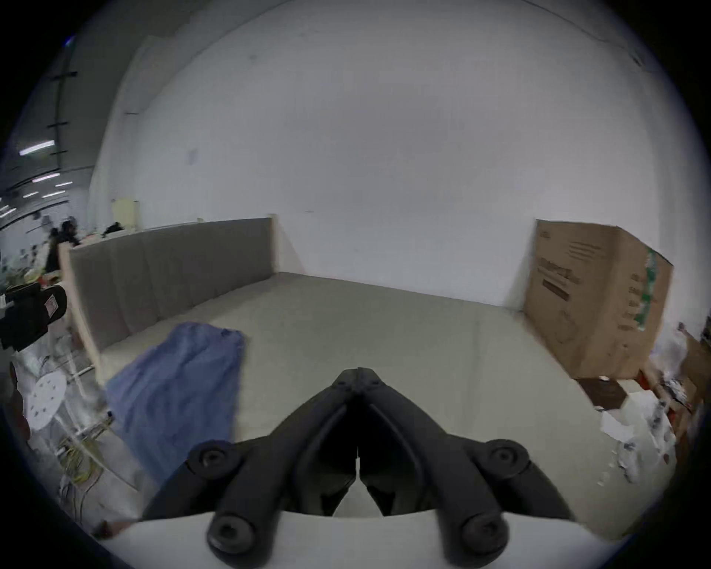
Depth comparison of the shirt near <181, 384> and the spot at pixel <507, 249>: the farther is the spot at pixel <507, 249>.
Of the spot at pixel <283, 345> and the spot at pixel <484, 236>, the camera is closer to the spot at pixel <283, 345>.
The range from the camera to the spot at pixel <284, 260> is 1340 mm.
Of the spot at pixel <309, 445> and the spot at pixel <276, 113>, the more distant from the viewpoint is the spot at pixel <276, 113>.
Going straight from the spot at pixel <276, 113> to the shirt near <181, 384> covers 1550 mm.
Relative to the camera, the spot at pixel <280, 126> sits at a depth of 1063 mm.
